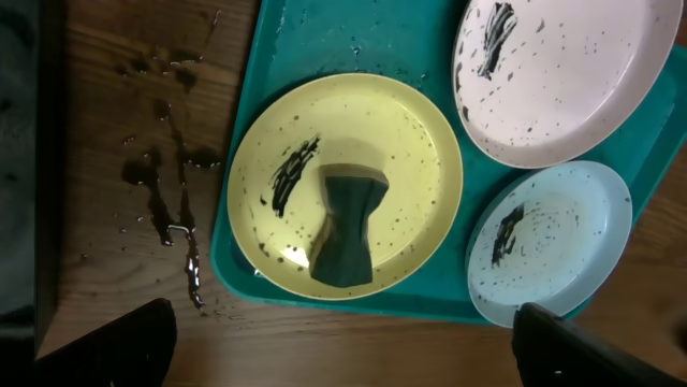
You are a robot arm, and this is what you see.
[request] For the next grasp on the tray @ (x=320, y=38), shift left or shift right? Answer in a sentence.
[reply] To center on the tray @ (x=320, y=38), the arm must translate left.
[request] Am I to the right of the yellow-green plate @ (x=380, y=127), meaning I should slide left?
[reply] no
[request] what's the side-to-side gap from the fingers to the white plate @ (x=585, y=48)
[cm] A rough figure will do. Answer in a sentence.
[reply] Lining my fingers up with the white plate @ (x=585, y=48) takes a sideways move of 20 cm right.
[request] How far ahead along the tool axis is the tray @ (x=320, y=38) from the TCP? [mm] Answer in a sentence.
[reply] Along the tool axis, the tray @ (x=320, y=38) sits beyond the tool tip by 196 mm.
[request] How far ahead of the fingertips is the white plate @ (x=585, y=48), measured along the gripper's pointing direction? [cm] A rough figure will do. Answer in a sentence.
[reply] The fingertips would draw level with the white plate @ (x=585, y=48) after a forward move of 24 cm.
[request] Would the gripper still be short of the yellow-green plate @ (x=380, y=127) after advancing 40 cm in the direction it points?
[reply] no
